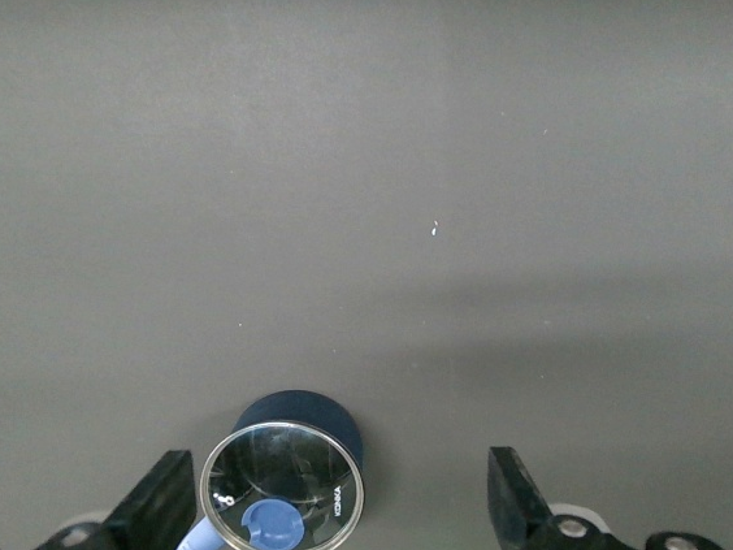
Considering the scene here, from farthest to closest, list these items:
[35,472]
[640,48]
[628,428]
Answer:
[35,472], [628,428], [640,48]

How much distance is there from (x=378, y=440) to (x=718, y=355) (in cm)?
40.0

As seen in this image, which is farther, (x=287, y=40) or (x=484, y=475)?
(x=484, y=475)

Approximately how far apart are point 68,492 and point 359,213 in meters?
0.506

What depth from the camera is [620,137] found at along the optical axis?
0.509 m

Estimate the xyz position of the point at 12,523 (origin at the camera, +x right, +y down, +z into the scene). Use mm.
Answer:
(-453, 318, 638)

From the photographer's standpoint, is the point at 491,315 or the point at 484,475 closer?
the point at 491,315

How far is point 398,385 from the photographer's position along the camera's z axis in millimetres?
579

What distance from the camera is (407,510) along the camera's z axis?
616 millimetres

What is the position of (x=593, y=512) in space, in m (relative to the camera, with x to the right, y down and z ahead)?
(0.281, 0.295, 0.607)

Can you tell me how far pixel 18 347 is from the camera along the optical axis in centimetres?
58.4

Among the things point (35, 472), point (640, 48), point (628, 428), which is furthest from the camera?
point (35, 472)

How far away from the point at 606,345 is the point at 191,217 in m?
0.479

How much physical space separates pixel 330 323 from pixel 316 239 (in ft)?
0.311

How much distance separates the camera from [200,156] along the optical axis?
0.529 meters

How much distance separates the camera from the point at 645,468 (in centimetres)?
59.2

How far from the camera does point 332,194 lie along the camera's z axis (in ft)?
1.749

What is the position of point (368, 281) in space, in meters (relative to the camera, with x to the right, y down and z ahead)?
(0.002, 0.007, 0.553)

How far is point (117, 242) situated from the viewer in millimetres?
552

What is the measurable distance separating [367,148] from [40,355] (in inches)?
17.51

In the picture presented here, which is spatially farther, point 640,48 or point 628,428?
point 628,428

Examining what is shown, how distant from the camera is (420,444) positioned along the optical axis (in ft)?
1.950

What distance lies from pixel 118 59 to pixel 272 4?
0.537 ft
